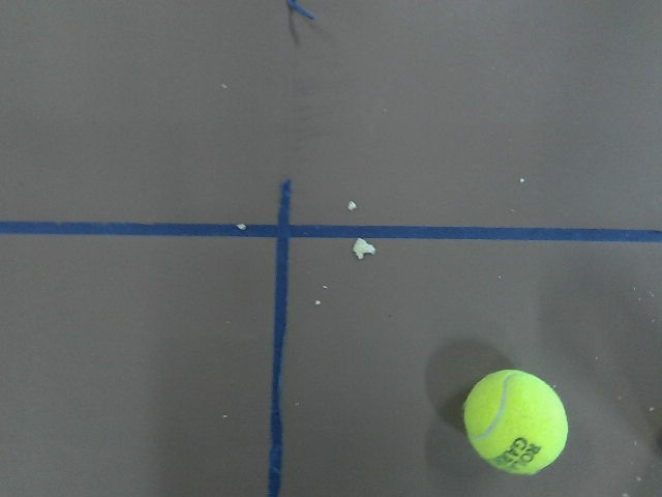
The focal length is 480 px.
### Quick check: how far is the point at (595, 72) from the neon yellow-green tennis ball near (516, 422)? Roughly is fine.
279 mm

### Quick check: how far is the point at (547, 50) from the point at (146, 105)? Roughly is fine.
315 mm

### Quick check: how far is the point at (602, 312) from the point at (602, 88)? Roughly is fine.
178 mm

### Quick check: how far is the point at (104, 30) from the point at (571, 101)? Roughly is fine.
364 mm

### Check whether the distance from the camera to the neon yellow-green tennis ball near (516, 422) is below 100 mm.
no

